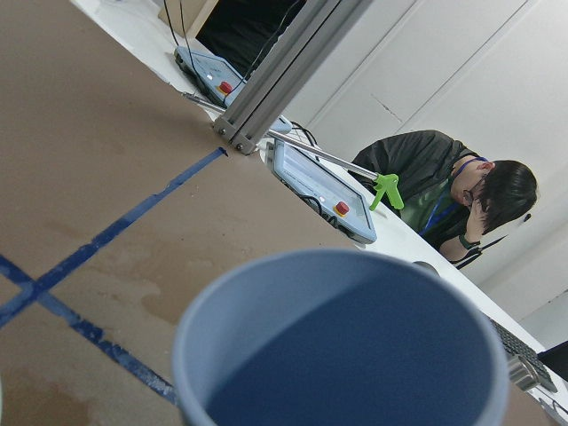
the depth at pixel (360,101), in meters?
approx. 2.357 meters
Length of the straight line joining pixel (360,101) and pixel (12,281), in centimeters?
approx. 229.8 centimeters
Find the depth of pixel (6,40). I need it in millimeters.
approx. 408 millimeters
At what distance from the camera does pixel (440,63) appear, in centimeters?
approx. 221.0 centimeters
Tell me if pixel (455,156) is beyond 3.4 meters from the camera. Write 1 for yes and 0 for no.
0
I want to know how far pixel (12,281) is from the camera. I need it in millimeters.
approx. 242 millimeters
